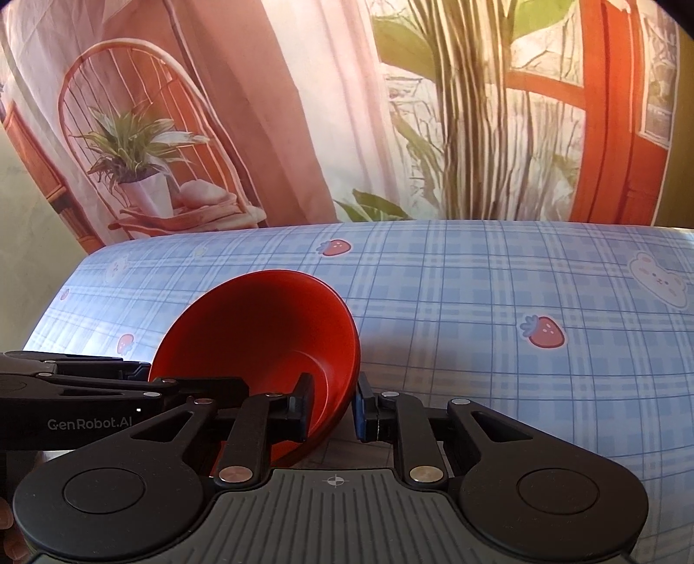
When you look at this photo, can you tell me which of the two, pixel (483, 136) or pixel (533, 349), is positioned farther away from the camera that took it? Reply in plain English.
Pixel (483, 136).

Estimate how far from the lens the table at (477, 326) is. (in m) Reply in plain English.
It's 0.198 m away.

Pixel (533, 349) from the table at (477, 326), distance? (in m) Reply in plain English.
About 0.040 m, straight-line.

